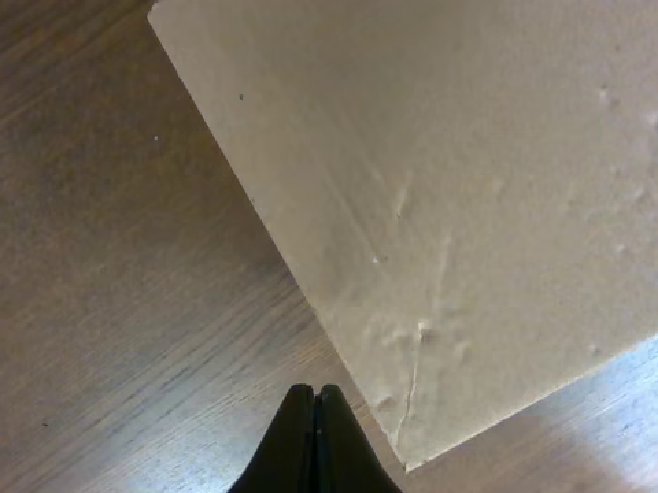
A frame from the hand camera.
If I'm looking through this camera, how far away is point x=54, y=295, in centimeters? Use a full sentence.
Relative to the camera, point x=54, y=295 sits at a depth of 22.5 cm.
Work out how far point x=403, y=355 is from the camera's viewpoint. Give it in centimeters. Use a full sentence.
Measured from the camera, point x=403, y=355 is 11.5 cm away.
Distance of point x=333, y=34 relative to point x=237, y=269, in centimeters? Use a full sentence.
Between point x=237, y=269 and point x=333, y=34, the distance is 14.4 cm.
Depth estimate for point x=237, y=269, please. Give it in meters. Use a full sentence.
The z-distance from the camera to point x=237, y=269 is 0.234 m.
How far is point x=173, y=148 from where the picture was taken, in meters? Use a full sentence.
Point x=173, y=148 is at a depth of 0.214 m.
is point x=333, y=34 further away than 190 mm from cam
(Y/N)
N
